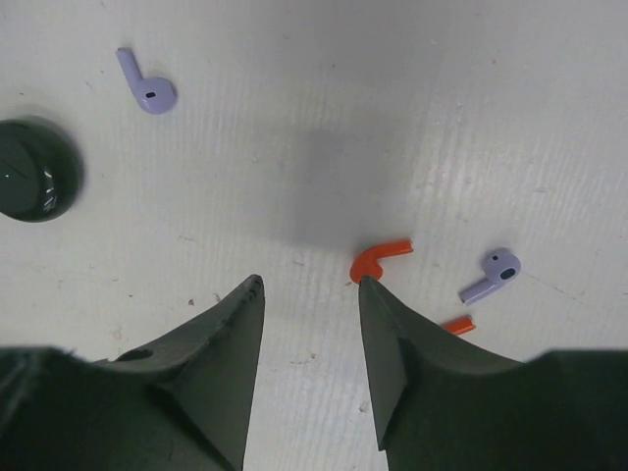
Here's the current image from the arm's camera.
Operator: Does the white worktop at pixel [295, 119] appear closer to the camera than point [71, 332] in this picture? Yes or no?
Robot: Yes.
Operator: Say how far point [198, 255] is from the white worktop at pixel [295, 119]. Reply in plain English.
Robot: 8.5 centimetres or so.
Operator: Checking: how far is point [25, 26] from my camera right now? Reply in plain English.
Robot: It's 17.3 centimetres away.
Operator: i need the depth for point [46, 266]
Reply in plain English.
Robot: The depth is 21.2 centimetres.
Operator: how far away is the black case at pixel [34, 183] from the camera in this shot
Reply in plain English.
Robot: Looks like 17.5 centimetres.
